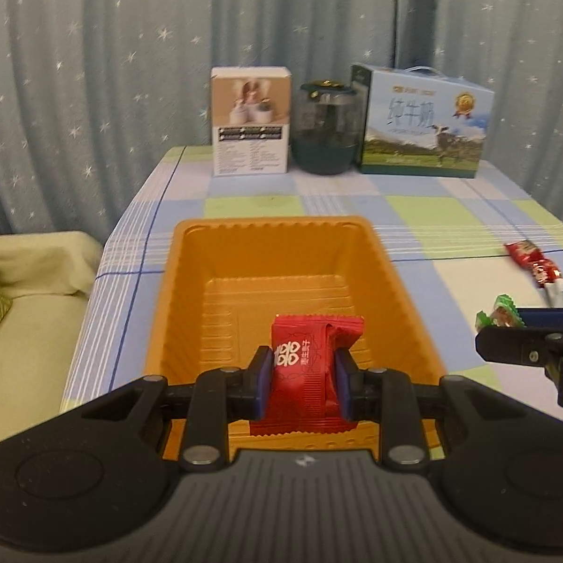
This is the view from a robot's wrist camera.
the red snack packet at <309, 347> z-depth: 14.5 cm
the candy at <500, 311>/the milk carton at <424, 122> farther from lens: the milk carton
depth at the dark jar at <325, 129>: 57.9 cm
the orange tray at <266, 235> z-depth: 37.7 cm
